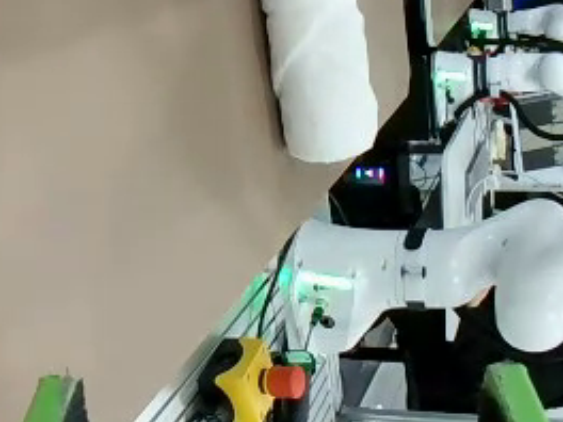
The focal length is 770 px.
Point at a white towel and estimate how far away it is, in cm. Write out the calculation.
Location: (316, 33)
Edges: (266, 40), (366, 26)
Size in pixels = √((366 − 266)² + (40 − 26)²) = 101 px
Real size ≈ 8.2 cm
Depth = focal length × real size ÷ size in pixels = 770 × 8.2 ÷ 101 = 62.5 cm
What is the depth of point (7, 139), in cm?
34.3
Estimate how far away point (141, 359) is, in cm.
45.3
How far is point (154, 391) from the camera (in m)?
0.464
